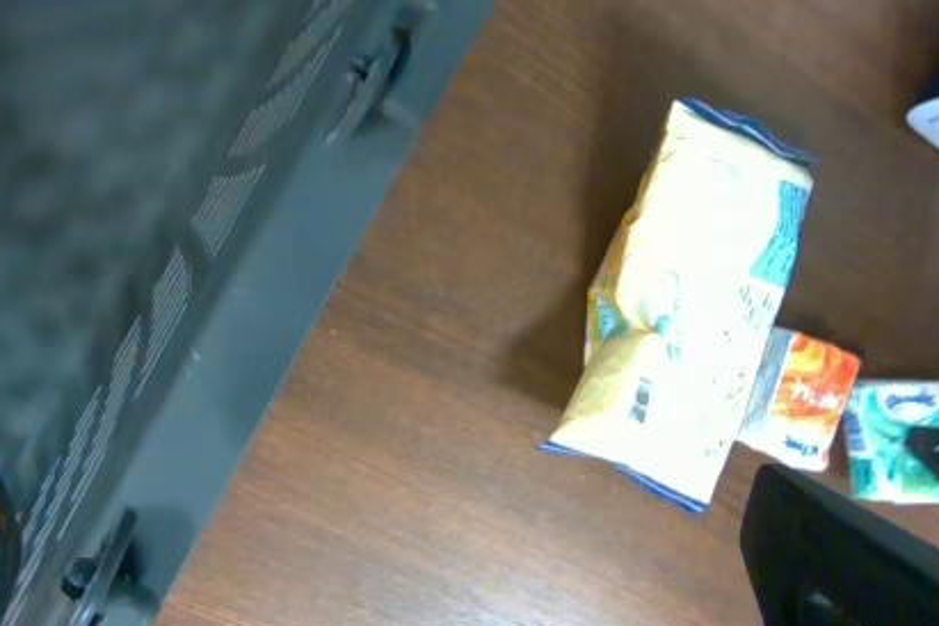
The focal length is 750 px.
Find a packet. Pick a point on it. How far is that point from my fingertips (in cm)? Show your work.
Where the fingertips would meet: pixel (377, 510), depth: about 9.5 cm
Packet: pixel (686, 293), depth: about 41.7 cm
Ahead = object depth - fingertip depth = 41.7 - 9.5 = 32.2 cm
Right of the fingertips: about 17.0 cm
Down from the fingertips: about -0.8 cm
Distance = sqrt(ahead^2 + right^2 + down^2) = sqrt(32.2^2 + 17.0^2 + (-0.8)^2) = 36.4 cm
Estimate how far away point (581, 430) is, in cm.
39.7
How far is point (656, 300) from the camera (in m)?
0.41
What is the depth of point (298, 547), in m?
0.41
